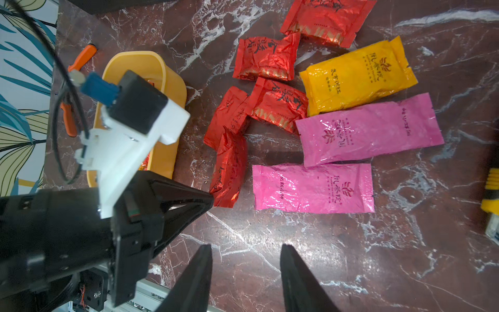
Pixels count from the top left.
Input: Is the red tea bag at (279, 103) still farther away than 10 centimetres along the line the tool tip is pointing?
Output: yes
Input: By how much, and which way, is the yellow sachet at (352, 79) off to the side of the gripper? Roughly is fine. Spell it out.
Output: right: twelve centimetres
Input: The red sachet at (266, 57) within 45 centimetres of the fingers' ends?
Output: yes
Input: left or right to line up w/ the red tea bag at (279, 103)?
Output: right
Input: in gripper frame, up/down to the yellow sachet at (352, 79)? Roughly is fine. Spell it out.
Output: up: seven centimetres
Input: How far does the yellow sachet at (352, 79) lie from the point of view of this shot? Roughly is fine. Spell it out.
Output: twenty centimetres
